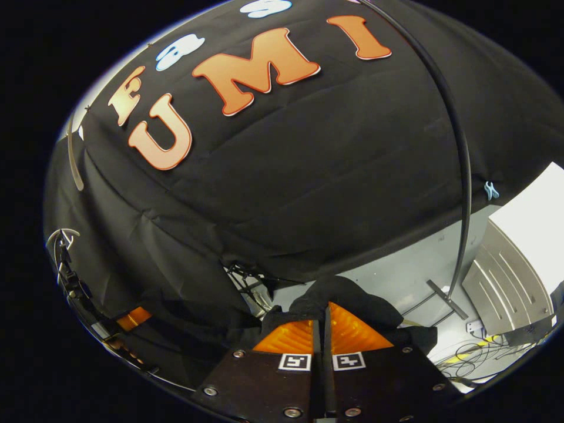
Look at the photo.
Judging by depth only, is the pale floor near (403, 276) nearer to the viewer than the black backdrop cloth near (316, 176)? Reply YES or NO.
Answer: NO
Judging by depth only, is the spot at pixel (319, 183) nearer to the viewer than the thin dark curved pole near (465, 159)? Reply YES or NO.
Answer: NO
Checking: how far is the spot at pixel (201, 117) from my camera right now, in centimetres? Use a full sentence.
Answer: In camera coordinates, the spot at pixel (201, 117) has a depth of 56.3 cm.
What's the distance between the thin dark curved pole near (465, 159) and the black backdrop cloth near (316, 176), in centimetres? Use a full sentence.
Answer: Measured in 3D, the distance from the thin dark curved pole near (465, 159) to the black backdrop cloth near (316, 176) is 54.8 cm.
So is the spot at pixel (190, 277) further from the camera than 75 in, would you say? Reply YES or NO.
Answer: NO
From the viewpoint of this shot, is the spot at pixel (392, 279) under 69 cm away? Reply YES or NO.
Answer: NO
